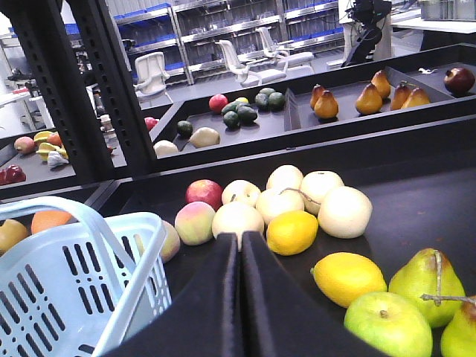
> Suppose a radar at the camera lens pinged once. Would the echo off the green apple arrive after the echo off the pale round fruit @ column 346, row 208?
no
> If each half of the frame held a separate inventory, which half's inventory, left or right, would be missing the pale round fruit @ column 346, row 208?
left
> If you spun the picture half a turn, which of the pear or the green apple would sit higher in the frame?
the green apple
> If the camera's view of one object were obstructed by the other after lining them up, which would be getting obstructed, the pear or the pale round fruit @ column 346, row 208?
the pear
